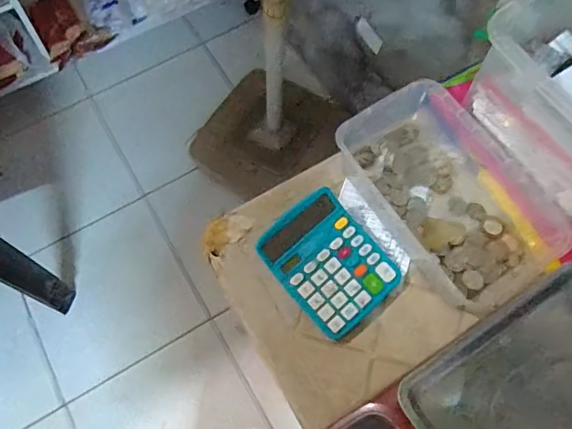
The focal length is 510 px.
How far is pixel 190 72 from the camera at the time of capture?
1.605 m

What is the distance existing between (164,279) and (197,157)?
13.60 inches

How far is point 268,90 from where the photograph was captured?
1.296 meters

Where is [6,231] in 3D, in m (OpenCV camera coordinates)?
(-0.786, 0.047, 1.402)

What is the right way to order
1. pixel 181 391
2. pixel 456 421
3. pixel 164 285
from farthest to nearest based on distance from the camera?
pixel 164 285 > pixel 181 391 > pixel 456 421

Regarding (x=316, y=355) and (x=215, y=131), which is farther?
(x=215, y=131)

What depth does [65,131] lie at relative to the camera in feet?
4.757

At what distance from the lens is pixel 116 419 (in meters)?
1.219

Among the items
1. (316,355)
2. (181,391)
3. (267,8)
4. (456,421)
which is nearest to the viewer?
(456,421)

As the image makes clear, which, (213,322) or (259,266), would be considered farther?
(213,322)

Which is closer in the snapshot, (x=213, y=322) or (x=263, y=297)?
(x=263, y=297)

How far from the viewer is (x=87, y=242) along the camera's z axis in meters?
1.337

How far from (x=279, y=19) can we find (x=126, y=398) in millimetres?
935

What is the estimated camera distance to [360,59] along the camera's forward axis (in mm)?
1273

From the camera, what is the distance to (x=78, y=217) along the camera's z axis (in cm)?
139.5

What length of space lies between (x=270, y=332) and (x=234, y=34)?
1218mm

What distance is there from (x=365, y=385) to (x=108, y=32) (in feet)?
4.009

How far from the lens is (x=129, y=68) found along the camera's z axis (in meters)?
1.510

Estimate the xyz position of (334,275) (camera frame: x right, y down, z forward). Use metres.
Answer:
(0.055, 0.070, 0.610)

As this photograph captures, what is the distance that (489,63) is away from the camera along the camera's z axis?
0.604 metres

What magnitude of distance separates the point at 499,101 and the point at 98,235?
41.82 inches

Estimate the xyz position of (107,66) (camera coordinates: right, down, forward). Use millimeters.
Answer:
(-529, -438, 1469)

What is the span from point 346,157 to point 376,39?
65.5cm
